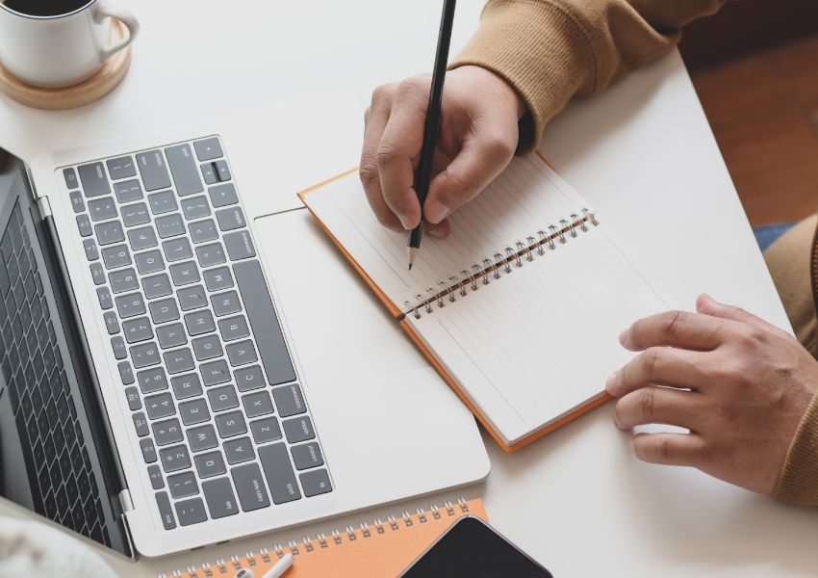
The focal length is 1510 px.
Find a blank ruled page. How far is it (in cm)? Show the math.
Position in the image: (468, 236)
Edges: (341, 244), (583, 201)
Size in the image = √((583 - 341)² + (244 - 201)²) = 246 px
True size ≈ 18.0 cm
Distance = focal length × true size / size in the image = 1510 × 18.0 / 246 = 110.5 cm
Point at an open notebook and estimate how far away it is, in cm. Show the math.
Position in the image: (505, 294)
Edges: (309, 190), (626, 360)
Size in the image = √((626 - 309)² + (360 - 190)²) = 360 px
True size ≈ 25.7 cm
Distance = focal length × true size / size in the image = 1510 × 25.7 / 360 = 107.8 cm
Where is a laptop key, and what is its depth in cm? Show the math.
Position in the image: (264, 322)
Edges: (228, 249), (284, 382)
Size in the image = √((284 - 228)² + (382 - 249)²) = 144 px
True size ≈ 10.1 cm
Distance = focal length × true size / size in the image = 1510 × 10.1 / 144 = 105.9 cm
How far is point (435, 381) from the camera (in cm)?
104.9
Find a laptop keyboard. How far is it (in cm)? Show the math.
Position in the image: (195, 333)
Edges: (135, 154), (253, 510)
Size in the image = √((253 - 135)² + (510 - 154)²) = 375 px
True size ≈ 26.1 cm
Distance = focal length × true size / size in the image = 1510 × 26.1 / 375 = 105.1 cm
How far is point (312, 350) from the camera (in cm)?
105.6
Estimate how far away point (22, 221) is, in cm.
107.2
